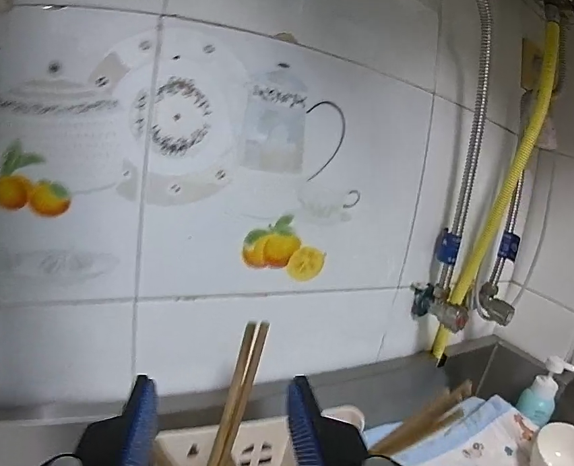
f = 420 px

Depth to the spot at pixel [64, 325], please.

Roughly 31.9 cm.

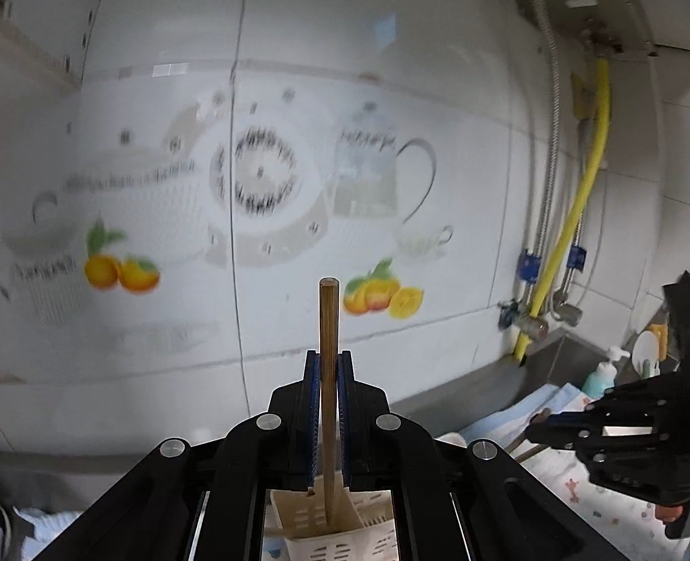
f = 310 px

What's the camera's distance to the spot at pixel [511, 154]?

Roughly 34.1 cm.

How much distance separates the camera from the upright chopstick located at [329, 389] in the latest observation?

Roughly 11.4 cm.

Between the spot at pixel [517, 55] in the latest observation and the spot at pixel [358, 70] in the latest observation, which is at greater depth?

The spot at pixel [517, 55] in the latest observation.

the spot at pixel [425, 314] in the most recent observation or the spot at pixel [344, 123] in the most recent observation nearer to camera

The spot at pixel [344, 123] in the most recent observation.

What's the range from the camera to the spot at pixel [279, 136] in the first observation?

Roughly 38.3 cm.

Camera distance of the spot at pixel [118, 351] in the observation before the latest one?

Roughly 35.2 cm.

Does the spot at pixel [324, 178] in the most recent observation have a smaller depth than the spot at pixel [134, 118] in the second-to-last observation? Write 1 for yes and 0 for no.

1

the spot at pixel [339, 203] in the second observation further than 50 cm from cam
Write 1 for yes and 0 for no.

0

